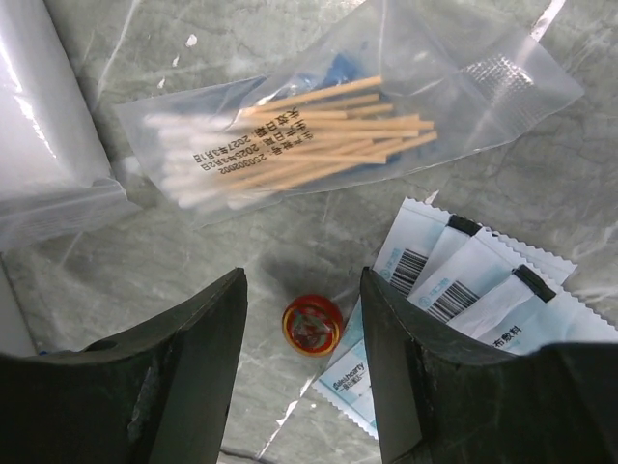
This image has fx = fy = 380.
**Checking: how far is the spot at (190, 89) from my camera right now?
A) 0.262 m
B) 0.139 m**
B) 0.139 m

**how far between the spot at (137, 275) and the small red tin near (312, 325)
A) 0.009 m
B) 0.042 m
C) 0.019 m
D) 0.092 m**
D) 0.092 m

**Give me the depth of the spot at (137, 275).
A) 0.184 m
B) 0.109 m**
A) 0.184 m

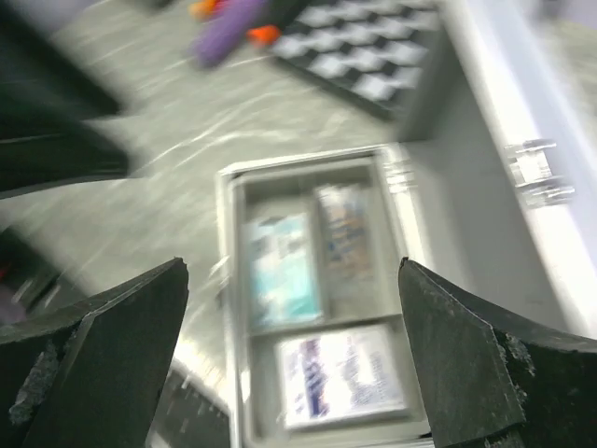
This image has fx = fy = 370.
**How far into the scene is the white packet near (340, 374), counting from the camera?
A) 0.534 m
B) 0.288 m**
B) 0.288 m

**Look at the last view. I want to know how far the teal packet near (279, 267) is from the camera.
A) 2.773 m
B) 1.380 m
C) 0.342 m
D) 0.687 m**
C) 0.342 m

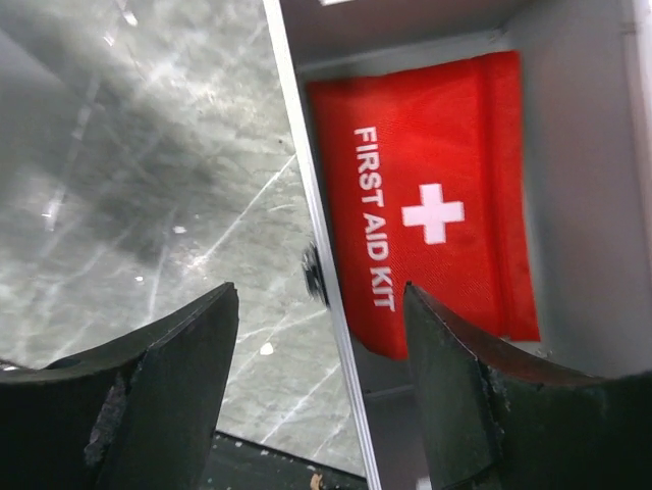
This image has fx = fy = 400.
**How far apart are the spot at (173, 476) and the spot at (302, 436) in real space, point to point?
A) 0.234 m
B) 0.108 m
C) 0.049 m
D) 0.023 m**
A) 0.234 m

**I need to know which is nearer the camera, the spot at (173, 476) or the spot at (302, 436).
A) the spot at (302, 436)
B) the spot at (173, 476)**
B) the spot at (173, 476)

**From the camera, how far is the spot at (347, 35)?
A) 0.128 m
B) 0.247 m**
B) 0.247 m

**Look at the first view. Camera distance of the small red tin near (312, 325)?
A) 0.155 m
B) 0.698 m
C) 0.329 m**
A) 0.155 m

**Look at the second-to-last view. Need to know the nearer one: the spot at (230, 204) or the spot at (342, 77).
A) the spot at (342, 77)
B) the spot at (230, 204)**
B) the spot at (230, 204)

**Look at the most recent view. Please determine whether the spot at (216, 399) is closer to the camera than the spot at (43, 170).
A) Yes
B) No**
A) Yes

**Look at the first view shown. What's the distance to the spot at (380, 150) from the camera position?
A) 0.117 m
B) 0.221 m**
A) 0.117 m

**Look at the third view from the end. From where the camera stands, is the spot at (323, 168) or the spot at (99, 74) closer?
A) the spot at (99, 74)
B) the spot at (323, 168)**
B) the spot at (323, 168)

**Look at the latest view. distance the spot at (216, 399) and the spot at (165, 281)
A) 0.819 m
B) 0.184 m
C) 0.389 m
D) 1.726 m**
B) 0.184 m

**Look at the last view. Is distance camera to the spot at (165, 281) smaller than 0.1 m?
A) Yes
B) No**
B) No

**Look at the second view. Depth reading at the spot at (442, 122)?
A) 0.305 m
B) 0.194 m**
A) 0.305 m

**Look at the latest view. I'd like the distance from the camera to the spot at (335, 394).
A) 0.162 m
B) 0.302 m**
B) 0.302 m

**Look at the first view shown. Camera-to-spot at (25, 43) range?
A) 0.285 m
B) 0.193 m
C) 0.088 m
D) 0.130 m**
D) 0.130 m

